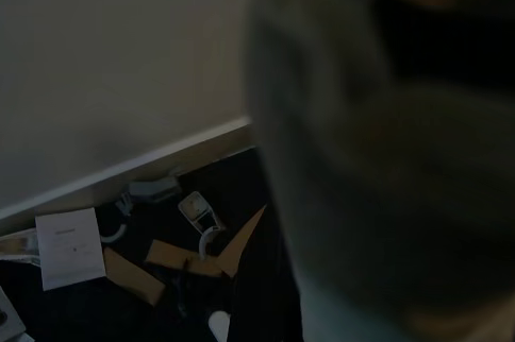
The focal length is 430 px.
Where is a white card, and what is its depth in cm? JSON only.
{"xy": [70, 254], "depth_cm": 68.0}
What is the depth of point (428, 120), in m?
0.07
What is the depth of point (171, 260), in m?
0.70
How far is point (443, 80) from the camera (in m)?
0.07
